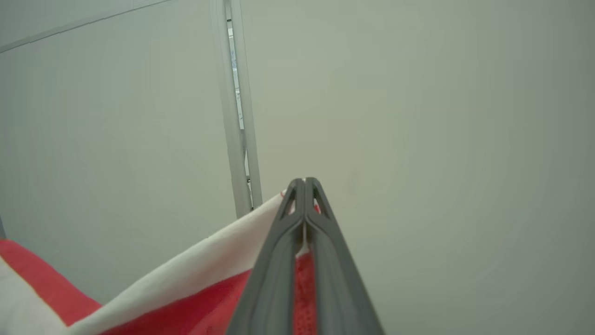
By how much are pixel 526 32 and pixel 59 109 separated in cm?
127.2

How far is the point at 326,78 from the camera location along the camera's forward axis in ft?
1.861

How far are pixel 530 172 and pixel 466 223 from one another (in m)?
0.189

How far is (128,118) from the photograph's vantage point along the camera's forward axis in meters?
0.649

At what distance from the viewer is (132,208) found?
2.257 feet

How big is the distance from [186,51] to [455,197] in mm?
787

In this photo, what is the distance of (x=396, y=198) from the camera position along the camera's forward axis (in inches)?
23.09

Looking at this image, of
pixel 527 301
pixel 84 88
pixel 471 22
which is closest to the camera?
pixel 471 22

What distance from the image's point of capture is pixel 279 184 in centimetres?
63.0

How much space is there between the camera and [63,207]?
721 mm

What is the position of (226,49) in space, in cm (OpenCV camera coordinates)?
(-17.8, -29.9, 57.8)

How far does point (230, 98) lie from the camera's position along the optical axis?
60.0cm

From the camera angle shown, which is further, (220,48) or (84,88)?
(84,88)

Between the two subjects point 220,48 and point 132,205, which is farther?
point 132,205

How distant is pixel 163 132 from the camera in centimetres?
64.1

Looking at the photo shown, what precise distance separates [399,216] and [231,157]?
1.542 feet

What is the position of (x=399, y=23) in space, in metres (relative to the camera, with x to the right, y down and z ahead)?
(0.239, -0.332, 0.522)

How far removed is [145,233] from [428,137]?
843 millimetres

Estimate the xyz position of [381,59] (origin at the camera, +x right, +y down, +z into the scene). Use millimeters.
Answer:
(201, -255, 541)

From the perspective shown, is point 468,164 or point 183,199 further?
point 183,199

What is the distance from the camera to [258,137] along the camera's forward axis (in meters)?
0.615

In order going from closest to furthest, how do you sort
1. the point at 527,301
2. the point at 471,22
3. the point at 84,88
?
the point at 471,22 → the point at 527,301 → the point at 84,88

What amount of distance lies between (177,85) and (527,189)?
36.48 inches
